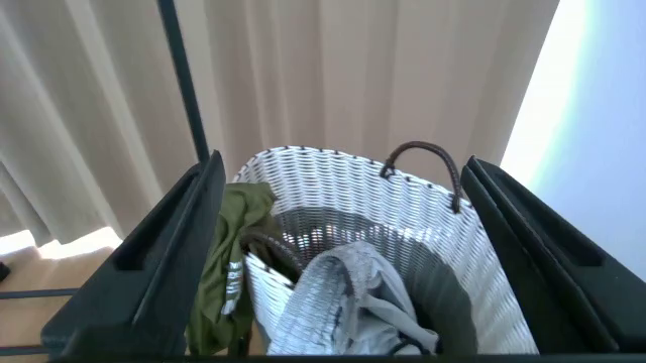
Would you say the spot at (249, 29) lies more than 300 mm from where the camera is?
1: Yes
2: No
1
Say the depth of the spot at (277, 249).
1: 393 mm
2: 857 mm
1
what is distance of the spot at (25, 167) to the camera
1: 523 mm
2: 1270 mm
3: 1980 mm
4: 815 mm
4
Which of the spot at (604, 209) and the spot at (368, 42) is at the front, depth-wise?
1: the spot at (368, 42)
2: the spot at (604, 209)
2
